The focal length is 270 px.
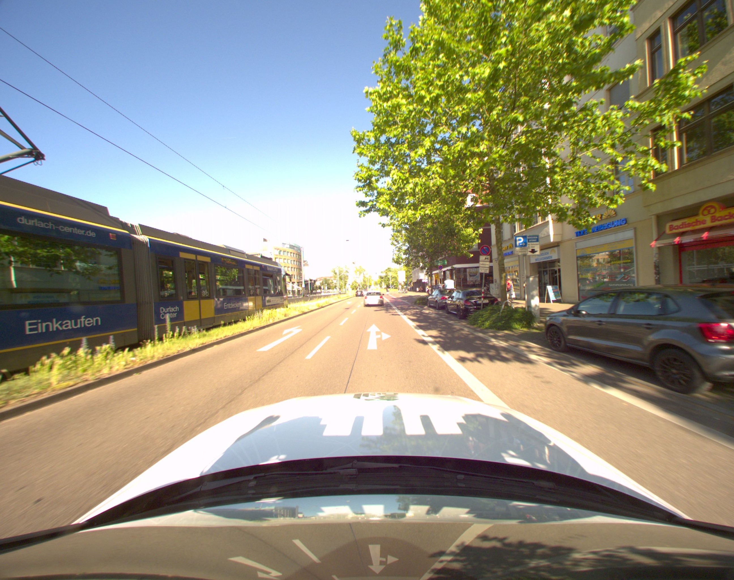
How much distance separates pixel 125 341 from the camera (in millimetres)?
6457

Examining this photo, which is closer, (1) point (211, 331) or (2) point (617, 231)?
(1) point (211, 331)

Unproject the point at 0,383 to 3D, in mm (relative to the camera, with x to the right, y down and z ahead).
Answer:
(-5476, 1379, 4051)

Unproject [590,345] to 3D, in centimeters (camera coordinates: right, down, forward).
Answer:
(423, 109, 531)

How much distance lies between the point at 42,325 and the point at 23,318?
11.6 inches

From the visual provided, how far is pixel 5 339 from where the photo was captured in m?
4.32

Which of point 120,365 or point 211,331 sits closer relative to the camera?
point 120,365

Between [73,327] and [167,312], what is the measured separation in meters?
2.32

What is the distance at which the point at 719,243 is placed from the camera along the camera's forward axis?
29.9 ft

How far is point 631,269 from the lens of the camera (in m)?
12.2

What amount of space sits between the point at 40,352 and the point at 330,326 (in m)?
7.73

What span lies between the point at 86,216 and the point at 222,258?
4.88 meters

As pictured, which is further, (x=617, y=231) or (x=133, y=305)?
(x=617, y=231)

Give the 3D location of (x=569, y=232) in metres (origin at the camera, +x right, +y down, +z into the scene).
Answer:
(11.41, -3.21, 15.88)

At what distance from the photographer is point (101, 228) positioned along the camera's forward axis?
5.96m

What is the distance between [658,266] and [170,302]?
17.4 m

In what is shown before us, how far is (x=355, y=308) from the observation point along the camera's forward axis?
2172 cm

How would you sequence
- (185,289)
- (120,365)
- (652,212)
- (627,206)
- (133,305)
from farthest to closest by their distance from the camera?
(627,206), (652,212), (185,289), (133,305), (120,365)

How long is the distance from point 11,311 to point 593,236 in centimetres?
1997

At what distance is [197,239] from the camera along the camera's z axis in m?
9.62

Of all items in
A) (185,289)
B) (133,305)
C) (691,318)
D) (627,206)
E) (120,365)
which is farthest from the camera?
(627,206)

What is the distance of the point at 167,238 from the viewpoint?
8.14 m

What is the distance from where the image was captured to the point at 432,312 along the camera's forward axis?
1714cm
